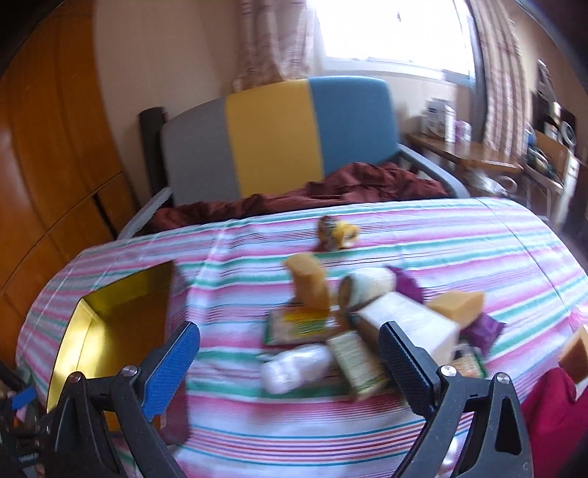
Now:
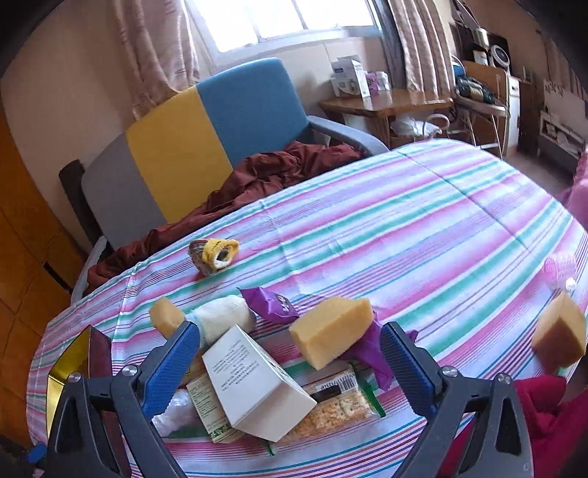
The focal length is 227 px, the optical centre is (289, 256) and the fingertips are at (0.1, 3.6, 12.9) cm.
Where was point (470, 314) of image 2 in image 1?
[525, 328]
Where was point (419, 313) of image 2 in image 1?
[498, 318]
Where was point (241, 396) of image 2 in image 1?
[424, 339]
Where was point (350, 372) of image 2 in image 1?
[467, 343]
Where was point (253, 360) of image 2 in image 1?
[426, 316]
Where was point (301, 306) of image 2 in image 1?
[423, 294]
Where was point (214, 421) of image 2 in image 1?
[364, 373]
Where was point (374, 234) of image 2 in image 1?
[468, 258]
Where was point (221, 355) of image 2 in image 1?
[388, 310]
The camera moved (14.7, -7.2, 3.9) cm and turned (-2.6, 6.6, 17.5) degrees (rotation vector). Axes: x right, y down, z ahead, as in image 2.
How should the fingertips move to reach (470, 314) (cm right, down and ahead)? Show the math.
Same point in image 1: (525, 328)
Lens distortion: too large to triangulate
Depth by eye ≈ 18.0 cm
Right of the camera ≈ 19.5 cm
Down from the camera ≈ 6.2 cm
Offset = (right, down, depth) - fingertips = (19.5, 6.2, 18.0) - (0.1, 3.6, 12.9) = (19.4, 2.6, 5.1) cm
If I closed now, would that point be between the fingertips? no
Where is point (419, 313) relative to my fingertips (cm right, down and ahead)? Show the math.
Same point in image 1: (498, 318)
Lens distortion: too large to triangulate
Depth by eye ≈ 20.7 cm
Right of the camera ≈ 13.9 cm
Down from the camera ≈ 6.0 cm
Offset = (right, down, depth) - fingertips = (13.9, 6.0, 20.7) - (0.1, 3.6, 12.9) = (13.8, 2.4, 7.8) cm
If I closed now, would that point be between the fingertips? no
